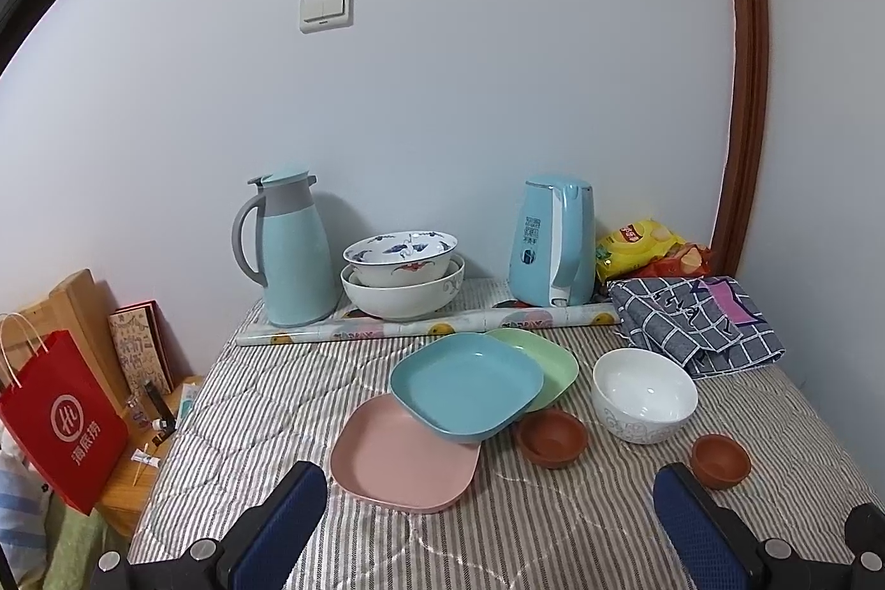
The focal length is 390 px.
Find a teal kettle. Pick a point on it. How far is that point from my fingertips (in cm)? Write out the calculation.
Where the fingertips would meet: pixel (489, 455), depth: about 13.1 cm
Teal kettle: pixel (555, 242), depth: about 55.9 cm
Ahead = object depth - fingertip depth = 55.9 - 13.1 = 42.8 cm
Right of the fingertips: about 9.6 cm
Down from the fingertips: about -19.9 cm
Total distance = sqrt(ahead^2 + right^2 + down^2) = sqrt(42.8^2 + 9.6^2 + (-19.9)^2) = 48.2 cm
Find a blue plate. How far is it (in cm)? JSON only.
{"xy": [466, 386], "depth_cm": 43.1}
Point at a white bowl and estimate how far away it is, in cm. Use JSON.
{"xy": [644, 395], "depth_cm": 44.0}
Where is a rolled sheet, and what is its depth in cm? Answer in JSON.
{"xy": [428, 325], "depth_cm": 56.0}
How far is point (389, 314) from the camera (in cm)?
55.0
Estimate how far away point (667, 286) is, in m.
0.572
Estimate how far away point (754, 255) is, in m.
0.687
